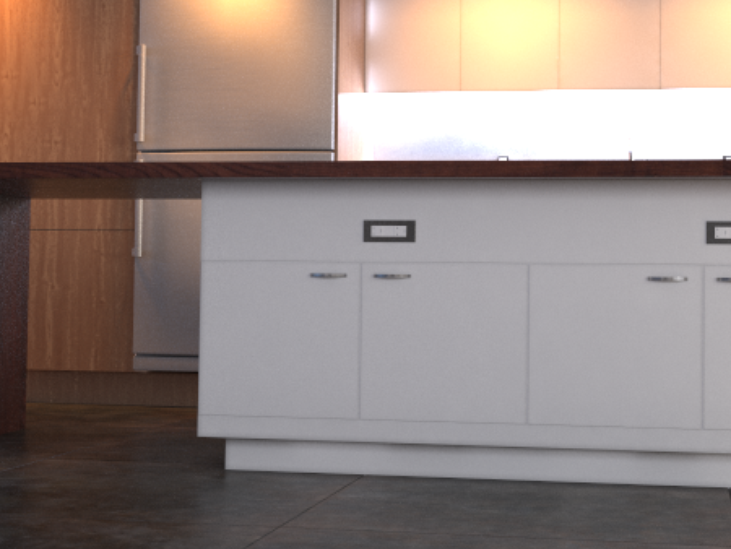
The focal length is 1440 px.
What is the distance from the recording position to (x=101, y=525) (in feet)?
11.6

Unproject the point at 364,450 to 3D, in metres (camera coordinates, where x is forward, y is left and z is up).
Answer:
(4.49, 0.00, -0.55)

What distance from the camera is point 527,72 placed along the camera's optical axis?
6.99 metres

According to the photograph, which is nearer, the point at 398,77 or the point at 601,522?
the point at 601,522

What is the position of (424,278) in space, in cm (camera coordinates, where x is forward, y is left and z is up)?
(439, -18, -1)

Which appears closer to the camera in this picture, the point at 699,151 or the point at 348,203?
the point at 348,203

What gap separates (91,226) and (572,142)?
2398mm

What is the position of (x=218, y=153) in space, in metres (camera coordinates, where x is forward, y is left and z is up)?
(6.68, 0.68, 0.56)

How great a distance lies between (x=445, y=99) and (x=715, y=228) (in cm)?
326

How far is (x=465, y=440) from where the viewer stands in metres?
4.37

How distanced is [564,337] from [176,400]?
297 centimetres

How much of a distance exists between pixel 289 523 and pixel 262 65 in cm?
346

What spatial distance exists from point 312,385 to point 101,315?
2.64 m

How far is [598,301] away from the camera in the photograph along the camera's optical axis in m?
4.28

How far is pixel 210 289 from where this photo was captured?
4540 millimetres

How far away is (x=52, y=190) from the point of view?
5.20 meters

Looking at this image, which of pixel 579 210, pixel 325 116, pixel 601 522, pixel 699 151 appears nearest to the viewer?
pixel 601 522

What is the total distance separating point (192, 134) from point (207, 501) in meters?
3.07

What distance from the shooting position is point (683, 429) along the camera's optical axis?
4.23 metres

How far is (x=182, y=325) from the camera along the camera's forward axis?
6.72m

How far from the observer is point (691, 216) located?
13.9ft

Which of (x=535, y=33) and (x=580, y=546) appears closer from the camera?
(x=580, y=546)

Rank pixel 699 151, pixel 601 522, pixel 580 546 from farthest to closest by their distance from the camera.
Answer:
pixel 699 151 > pixel 601 522 > pixel 580 546
